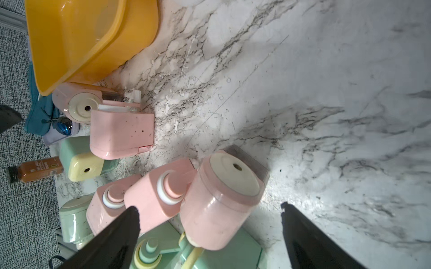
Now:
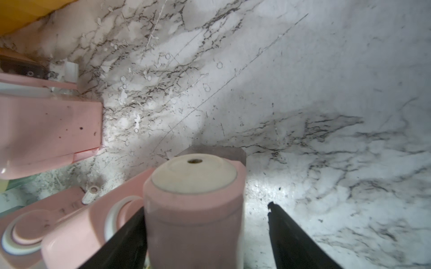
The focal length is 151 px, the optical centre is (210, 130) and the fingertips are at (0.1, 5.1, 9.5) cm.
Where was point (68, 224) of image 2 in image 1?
[138, 183]
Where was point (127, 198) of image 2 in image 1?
[168, 171]
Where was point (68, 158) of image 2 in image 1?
[135, 150]
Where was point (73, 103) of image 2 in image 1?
[139, 115]
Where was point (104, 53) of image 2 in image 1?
[155, 81]
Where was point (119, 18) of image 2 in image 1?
[164, 58]
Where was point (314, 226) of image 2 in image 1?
[313, 202]
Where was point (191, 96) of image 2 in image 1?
[210, 104]
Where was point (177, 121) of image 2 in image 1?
[201, 122]
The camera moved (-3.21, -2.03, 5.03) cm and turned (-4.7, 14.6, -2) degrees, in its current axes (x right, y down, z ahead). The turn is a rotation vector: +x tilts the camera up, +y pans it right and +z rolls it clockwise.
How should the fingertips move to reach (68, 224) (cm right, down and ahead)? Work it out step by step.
Same point in image 1: (138, 183)
Lens distortion: small
Corrected for the turn = (138, 183) rotated by (4.7, -14.6, 2) degrees = (84, 174)
Disparity in y = 174 - 224 = -50 px
Pixels from centre = 174 - 130 = 44 px
Depth = (focal length × move down - pixels from centre × move ahead) / disparity = (151 × (-2.03) - 44 × 5.03) / (-50) = (-306.53 - 221.32) / (-50) = -527.85 / (-50) = 10.6 cm
Right of the camera ≈ -10.0 cm
Down from the camera ≈ 6.2 cm
Offset = (right, down, depth) - fingertips = (-10.0, 6.2, 10.6) - (0.1, 5.1, 9.5) = (-10.1, 1.1, 1.1) cm
Would closing now pinch that exact spot? no
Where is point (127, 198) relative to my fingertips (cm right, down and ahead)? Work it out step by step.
Same point in image 1: (168, 171)
Lens distortion: small
Corrected for the turn = (168, 171) rotated by (4.7, -14.6, 2) degrees = (122, 159)
Disparity in y = 159 - 198 = -39 px
Pixels from centre = 159 - 130 = 29 px
Depth = (focal length × move down - pixels from centre × move ahead) / disparity = (151 × (-2.03) - 29 × 5.03) / (-39) = (-306.53 - 145.87) / (-39) = -452.4 / (-39) = 11.6 cm
Right of the camera ≈ -6.4 cm
Down from the camera ≈ 4.9 cm
Offset = (right, down, depth) - fingertips = (-6.4, 4.9, 11.6) - (0.1, 5.1, 9.5) = (-6.5, -0.2, 2.1) cm
Would closing now pinch that exact spot? no
